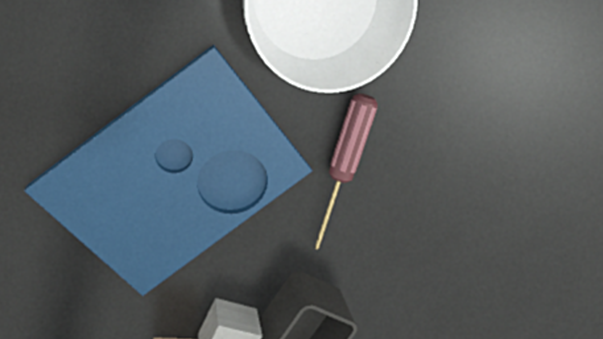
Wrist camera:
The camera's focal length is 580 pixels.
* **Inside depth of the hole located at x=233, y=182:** 0.007 m
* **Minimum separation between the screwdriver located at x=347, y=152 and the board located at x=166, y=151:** 0.013 m
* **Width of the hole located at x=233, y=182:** 0.051 m
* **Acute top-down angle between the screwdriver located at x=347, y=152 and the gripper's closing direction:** 73°
